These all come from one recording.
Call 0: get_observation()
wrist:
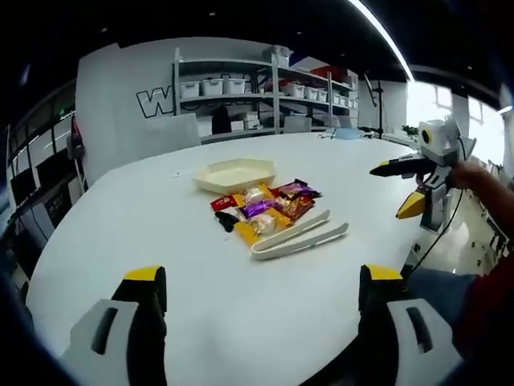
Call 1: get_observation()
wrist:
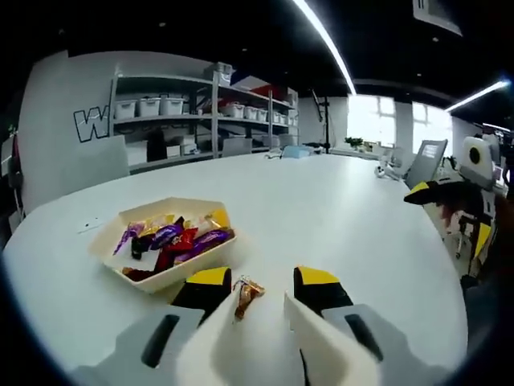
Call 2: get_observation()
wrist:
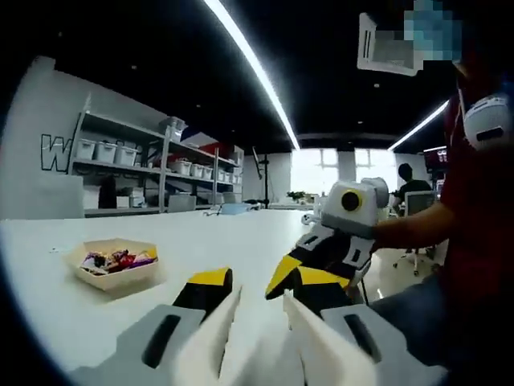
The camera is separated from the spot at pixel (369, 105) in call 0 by 409 centimeters.
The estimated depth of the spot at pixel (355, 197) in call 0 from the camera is 33 centimeters.
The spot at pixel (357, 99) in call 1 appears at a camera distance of 421 centimeters.
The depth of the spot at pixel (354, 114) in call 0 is 386 centimeters.
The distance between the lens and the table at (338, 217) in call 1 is 28 centimeters.
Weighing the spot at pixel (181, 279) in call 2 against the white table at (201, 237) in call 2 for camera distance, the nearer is the spot at pixel (181, 279) in call 2.
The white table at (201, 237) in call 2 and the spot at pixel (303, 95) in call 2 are 340 centimeters apart.
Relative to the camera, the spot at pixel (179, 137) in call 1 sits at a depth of 216 centimeters.
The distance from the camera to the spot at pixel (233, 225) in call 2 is 83 centimeters.
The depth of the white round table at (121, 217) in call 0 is 28 centimeters.
